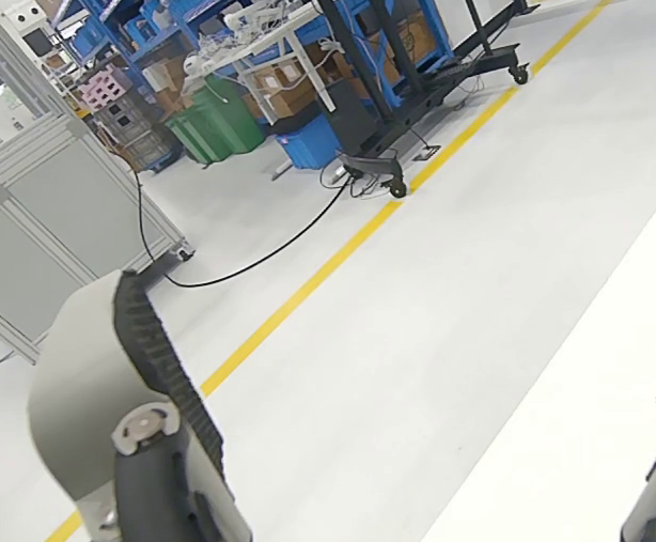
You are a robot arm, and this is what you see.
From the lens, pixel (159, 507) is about 8cm away.
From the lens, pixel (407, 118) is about 251cm away.
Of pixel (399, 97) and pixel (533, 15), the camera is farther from pixel (533, 15).
